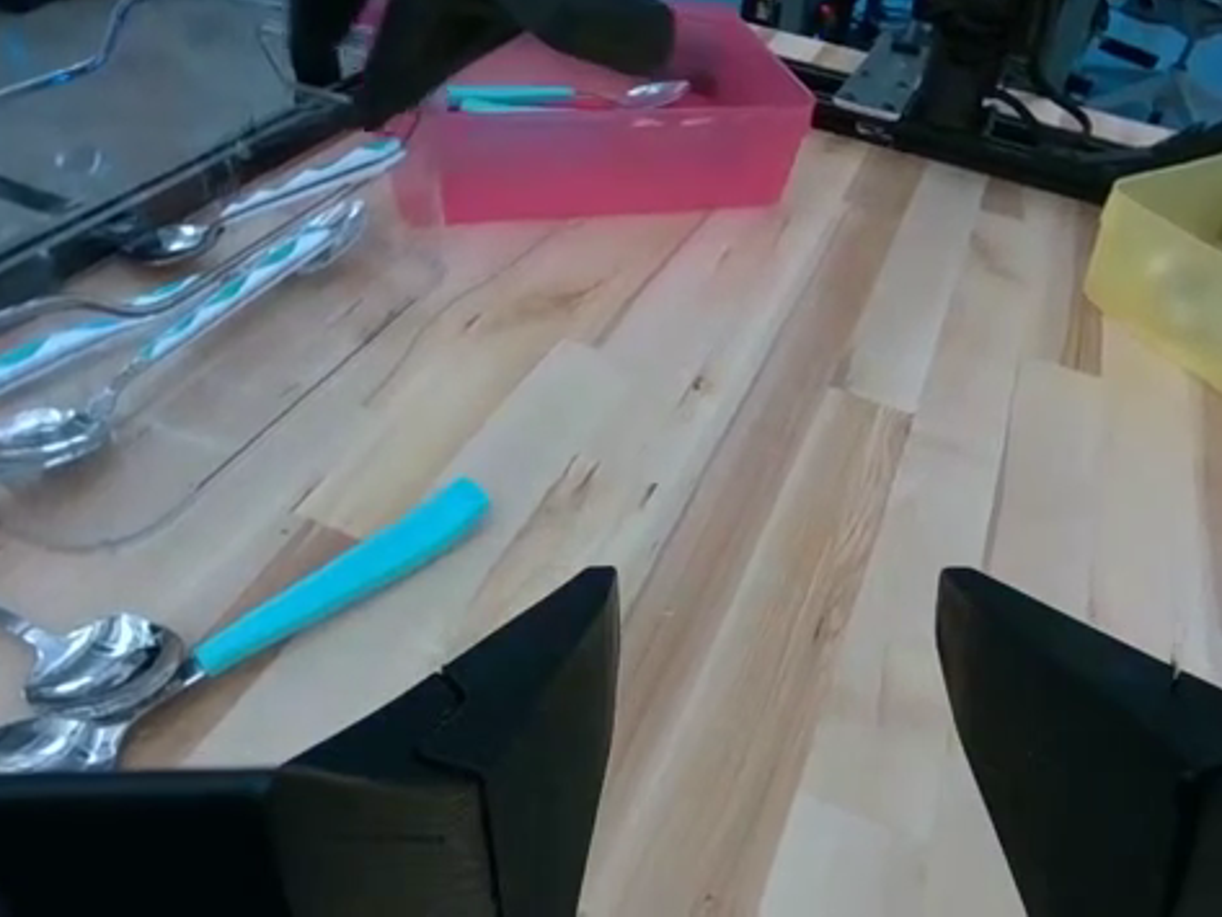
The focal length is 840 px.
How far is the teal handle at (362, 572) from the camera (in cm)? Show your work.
Real size ≈ 10.7 cm
Edge pixels: (208, 671), (484, 494)
Size in pixels = sqrt((484 - 208)^2 + (671 - 494)^2) = 328 px
Distance from the camera = focal length * real size / size in pixels = 840 * 10.7 / 328 = 27.4 cm
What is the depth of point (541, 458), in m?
0.357
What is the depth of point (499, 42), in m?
0.283
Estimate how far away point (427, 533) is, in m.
0.308
